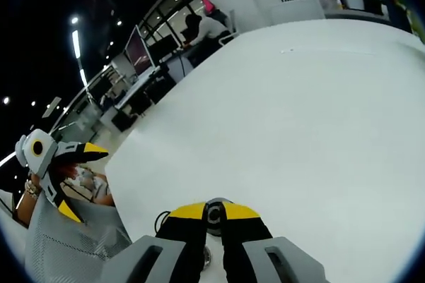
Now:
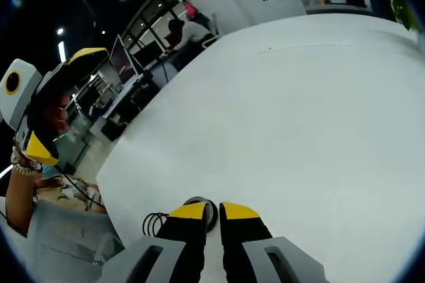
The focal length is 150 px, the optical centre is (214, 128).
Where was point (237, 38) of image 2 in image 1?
[255, 37]
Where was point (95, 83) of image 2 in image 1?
[108, 73]
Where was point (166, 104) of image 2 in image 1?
[181, 99]
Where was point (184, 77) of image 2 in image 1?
[200, 73]
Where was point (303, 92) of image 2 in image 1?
[322, 99]
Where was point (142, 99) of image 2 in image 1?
[156, 92]
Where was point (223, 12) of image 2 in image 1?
[241, 10]
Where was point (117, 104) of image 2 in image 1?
[130, 96]
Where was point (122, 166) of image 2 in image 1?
[132, 159]
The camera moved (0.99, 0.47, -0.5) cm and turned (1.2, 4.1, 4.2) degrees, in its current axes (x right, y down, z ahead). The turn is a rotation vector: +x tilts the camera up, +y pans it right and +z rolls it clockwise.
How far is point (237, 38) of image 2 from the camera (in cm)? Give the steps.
Same point in image 1: (255, 37)
Lens distortion: too large to triangulate
Estimated depth ~ 69.3 cm
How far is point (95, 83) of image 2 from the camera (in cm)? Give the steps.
Same point in image 1: (108, 73)
Lens distortion: too large to triangulate
Estimated depth ~ 368.9 cm
